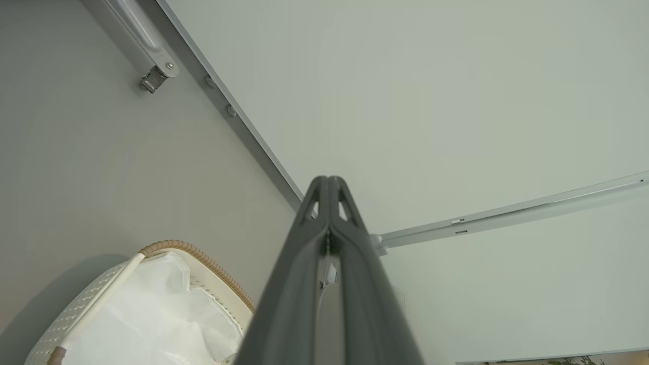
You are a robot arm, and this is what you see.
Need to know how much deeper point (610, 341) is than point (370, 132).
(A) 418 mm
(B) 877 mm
A
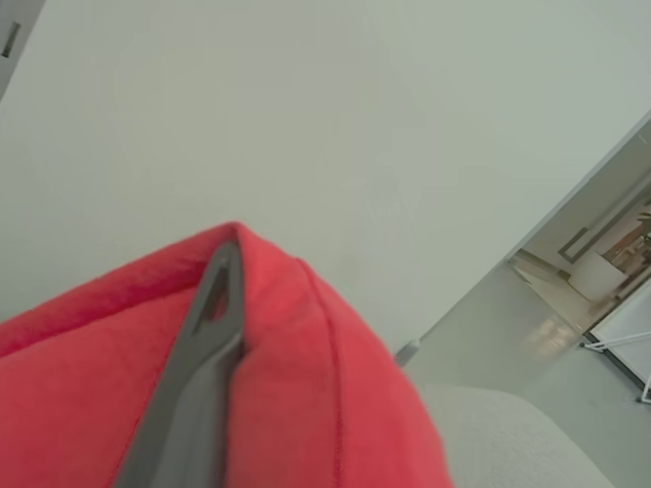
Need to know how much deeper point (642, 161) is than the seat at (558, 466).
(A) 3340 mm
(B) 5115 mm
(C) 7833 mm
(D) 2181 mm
A
